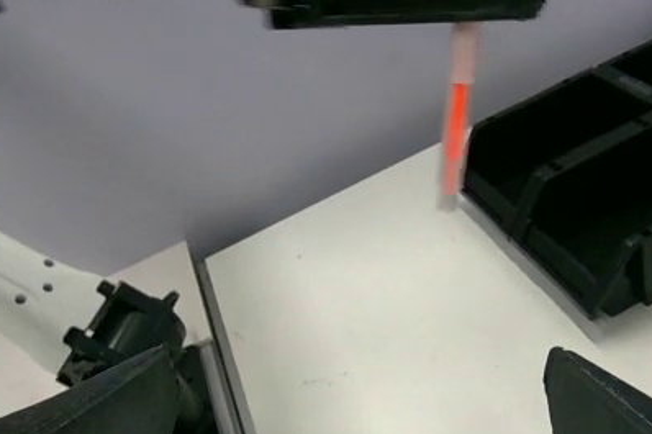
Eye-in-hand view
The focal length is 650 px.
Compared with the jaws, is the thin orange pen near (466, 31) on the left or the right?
right
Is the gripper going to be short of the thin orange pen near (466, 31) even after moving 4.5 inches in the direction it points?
yep
